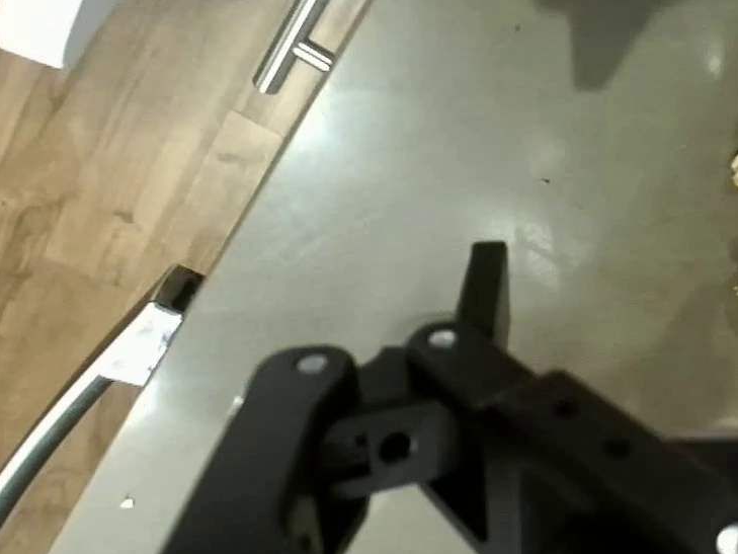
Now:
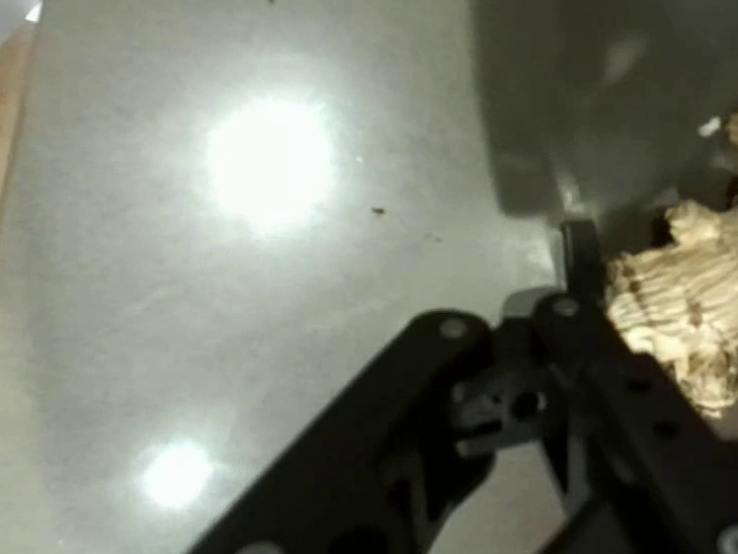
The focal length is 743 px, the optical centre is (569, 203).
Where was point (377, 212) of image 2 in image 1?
[544, 181]
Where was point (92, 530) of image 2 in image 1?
hidden
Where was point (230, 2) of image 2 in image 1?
[491, 26]
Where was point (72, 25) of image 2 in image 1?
[382, 24]
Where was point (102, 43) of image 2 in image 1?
[398, 39]
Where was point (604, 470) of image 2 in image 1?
on the gripper
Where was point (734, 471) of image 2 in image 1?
on the gripper
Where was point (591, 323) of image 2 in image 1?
on the gripper
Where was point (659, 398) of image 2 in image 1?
on the gripper
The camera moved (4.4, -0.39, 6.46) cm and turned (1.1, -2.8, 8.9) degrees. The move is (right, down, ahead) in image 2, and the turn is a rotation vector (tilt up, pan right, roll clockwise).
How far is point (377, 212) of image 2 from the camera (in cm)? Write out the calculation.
In image 1: (544, 181)
Lens distortion: small
Without the rotation = (544, 181) rotated by (-1.1, 2.8, -8.9) degrees = (578, 197)
Parallax in x = 578 - 377 = 201 px
Pixels from centre = 578 - 569 = 9 px
Depth = (focal length * move right - pixels from centre * move ahead) / parallax = (743 * 4.4 - 9 * 6.46) / 201 = (3269.2 - 58.14) / 201 = 3211.06 / 201 = 16.0 cm
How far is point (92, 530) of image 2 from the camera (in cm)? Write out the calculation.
In image 1: hidden, so can't triangulate
Depth by eye ~ 19.3 cm
